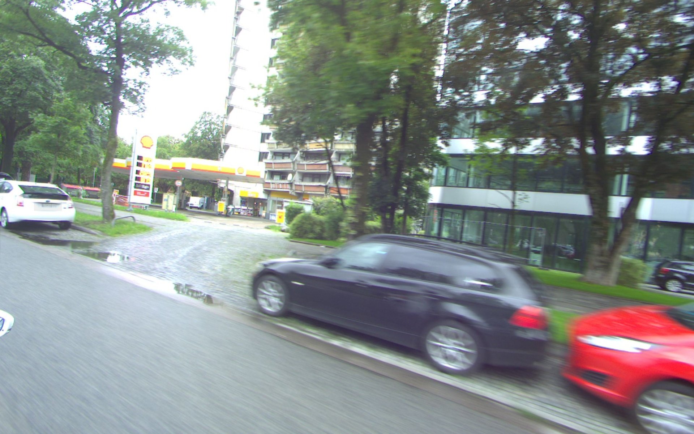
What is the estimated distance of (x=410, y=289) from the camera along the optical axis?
14.0 feet

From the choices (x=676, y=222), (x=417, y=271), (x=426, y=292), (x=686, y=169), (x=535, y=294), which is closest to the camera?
(x=535, y=294)

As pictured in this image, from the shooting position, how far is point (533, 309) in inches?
148

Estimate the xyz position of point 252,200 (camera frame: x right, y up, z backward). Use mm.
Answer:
(-14408, 3726, -53728)

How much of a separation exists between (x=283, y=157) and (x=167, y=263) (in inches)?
1765

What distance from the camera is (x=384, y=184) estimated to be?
14720 mm

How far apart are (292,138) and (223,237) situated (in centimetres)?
484

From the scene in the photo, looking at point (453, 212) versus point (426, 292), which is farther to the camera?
point (453, 212)

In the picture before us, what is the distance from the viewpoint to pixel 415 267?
16.1 feet

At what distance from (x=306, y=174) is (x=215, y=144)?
83.4 feet

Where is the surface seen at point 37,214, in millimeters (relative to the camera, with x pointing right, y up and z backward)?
(-9868, 379, -11307)

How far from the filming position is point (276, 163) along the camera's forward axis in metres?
50.4

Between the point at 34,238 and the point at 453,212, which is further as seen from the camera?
the point at 453,212

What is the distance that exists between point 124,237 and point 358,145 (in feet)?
29.8

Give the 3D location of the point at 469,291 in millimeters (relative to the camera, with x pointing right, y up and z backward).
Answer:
(1351, -699, -3990)

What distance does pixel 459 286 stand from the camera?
3963mm

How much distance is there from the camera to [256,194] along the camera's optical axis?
51.3 metres

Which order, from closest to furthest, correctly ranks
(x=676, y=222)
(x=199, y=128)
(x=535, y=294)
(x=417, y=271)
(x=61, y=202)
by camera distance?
1. (x=535, y=294)
2. (x=417, y=271)
3. (x=61, y=202)
4. (x=676, y=222)
5. (x=199, y=128)

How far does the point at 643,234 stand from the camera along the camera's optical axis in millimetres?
21781

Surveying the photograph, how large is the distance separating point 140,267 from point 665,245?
26953mm

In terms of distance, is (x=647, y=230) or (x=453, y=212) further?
(x=453, y=212)

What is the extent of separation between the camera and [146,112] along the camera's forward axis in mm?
16188

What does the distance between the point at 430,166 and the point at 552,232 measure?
27.2ft
